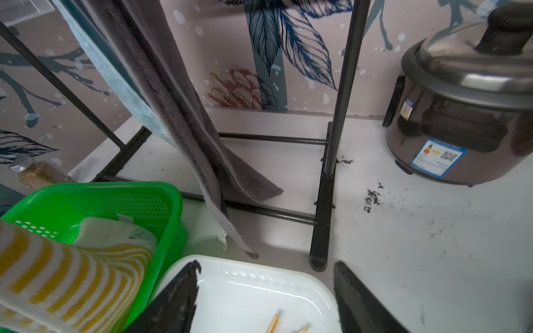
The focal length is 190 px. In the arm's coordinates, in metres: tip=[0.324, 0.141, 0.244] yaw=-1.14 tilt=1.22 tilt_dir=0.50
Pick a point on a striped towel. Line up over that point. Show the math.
Striped towel: pixel (69, 288)
Spot straight below the gripper: (295, 322)
Offset right in the image ≈ -0.189 m
Offset up in the image ≈ 0.010 m
Image right, in the arm's axes = (cos(yaw), sin(yaw)) = (cos(-1.14), sin(-1.14)) = (0.418, -0.909)
Image up, in the arm's axes = (-sin(yaw), cos(yaw)) = (0.909, 0.418)
Move = offset right × image right + offset up × image up = -0.189 × (0.418, -0.909) + 0.010 × (0.909, 0.418) = (-0.070, 0.176) m
Target = tip + move = (0.324, 0.141) + (-0.070, 0.176) = (0.254, 0.317) m
Length of the move = √((-0.070)² + 0.176²) = 0.189 m
Lined up already (within 0.02 m)? 0.189 ≥ 0.02, so no
